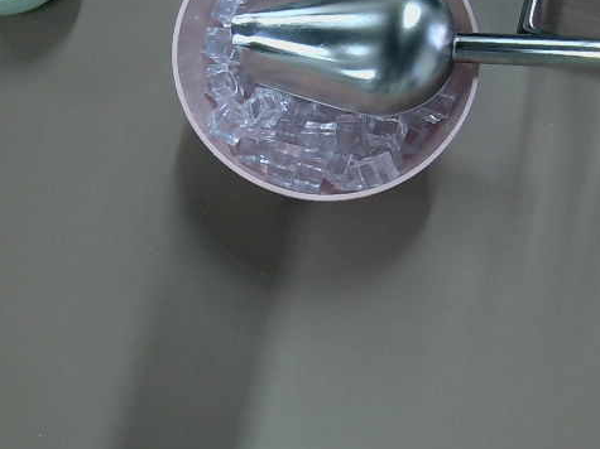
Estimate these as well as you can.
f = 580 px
(1) Point <186, 245>: more than 1 m from the lens or not?
Solution: No.
(2) If I drew a straight line from point <509, 240> to point <279, 419>, how long would it be (metres)? No need to be exact.
Solution: Approximately 0.22 m.
(3) Report the point-to-point distance between point <540, 231> and point <186, 245>. Answer in metres. No need to be exact.
Solution: Approximately 0.27 m.
(4) Range to point <540, 231> (metres)? No need to be exact.
Solution: Approximately 0.45 m.
(5) Point <222, 286> — depth (metres)? No need to be exact.
Solution: Approximately 0.44 m.
